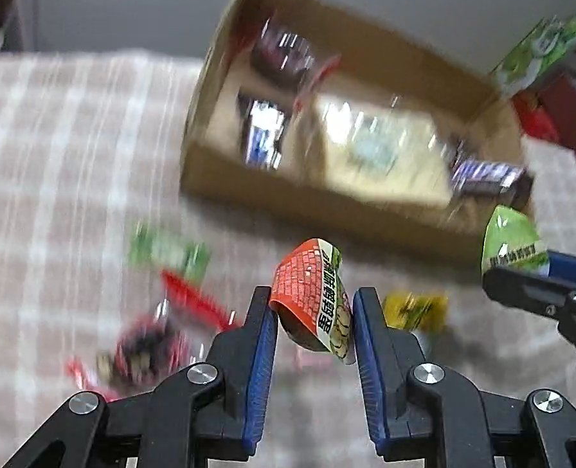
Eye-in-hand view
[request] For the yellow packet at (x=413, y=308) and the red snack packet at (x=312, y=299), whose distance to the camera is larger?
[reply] The yellow packet.
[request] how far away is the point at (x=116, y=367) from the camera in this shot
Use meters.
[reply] 0.179 m.
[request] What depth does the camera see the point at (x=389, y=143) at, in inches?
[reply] 10.8 in.
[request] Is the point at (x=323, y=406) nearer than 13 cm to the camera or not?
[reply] No.
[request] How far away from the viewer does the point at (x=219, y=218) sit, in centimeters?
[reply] 25.2 cm.
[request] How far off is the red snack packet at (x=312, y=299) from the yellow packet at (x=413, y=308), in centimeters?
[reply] 17.1 cm.
